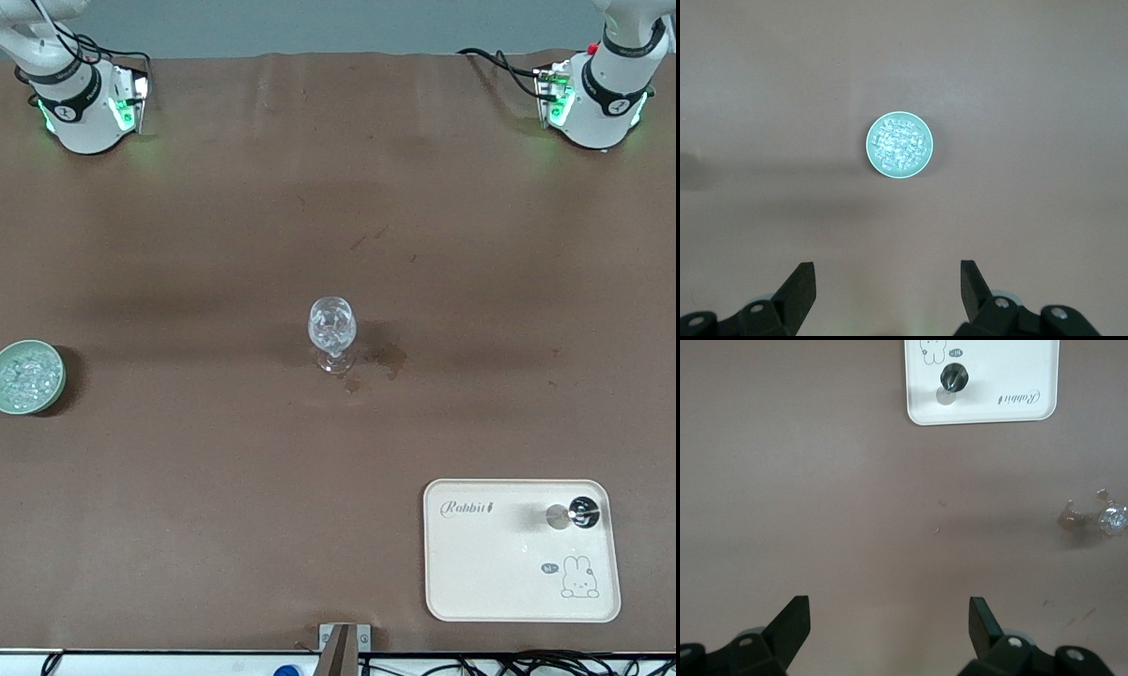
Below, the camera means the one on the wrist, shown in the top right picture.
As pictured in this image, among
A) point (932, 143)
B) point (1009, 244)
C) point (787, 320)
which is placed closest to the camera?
point (787, 320)

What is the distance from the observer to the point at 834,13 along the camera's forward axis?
1.794 feet

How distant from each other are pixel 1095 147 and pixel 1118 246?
0.856 feet

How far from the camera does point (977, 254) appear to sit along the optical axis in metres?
0.647

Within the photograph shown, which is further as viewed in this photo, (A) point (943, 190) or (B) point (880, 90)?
(A) point (943, 190)

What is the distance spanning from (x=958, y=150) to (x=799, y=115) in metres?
0.354

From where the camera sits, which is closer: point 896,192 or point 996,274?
point 896,192

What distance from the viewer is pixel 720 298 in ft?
2.083

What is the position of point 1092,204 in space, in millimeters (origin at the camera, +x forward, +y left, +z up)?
(640, -445, -85)

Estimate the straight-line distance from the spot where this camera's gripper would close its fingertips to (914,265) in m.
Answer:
0.511

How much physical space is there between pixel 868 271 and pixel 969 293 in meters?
0.558

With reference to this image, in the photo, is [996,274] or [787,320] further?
[996,274]

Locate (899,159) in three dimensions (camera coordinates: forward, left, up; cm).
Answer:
(57.8, 1.3, 2.0)

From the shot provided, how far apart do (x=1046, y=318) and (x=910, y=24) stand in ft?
1.908

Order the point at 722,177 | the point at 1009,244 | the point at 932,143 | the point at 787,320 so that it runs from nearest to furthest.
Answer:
the point at 787,320, the point at 932,143, the point at 722,177, the point at 1009,244

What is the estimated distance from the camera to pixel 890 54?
0.565 meters

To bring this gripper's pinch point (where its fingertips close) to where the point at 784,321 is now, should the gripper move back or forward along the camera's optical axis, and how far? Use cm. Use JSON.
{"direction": "back", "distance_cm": 5.0}

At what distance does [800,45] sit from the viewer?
1.818 ft

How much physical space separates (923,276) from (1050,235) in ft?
1.059

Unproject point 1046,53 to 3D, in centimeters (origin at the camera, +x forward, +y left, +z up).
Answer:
(57.9, -30.5, 24.8)

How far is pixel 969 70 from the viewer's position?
0.577 metres

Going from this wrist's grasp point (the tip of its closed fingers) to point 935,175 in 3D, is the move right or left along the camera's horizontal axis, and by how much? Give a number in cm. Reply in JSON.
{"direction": "right", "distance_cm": 7.9}

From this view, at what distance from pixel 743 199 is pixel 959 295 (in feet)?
1.821

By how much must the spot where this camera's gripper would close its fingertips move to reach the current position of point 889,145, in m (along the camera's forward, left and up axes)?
(0.408, 0.023, 0.110)

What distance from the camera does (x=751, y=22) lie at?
54.3 centimetres

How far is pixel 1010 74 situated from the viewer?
583 millimetres

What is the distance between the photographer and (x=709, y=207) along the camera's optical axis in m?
0.598
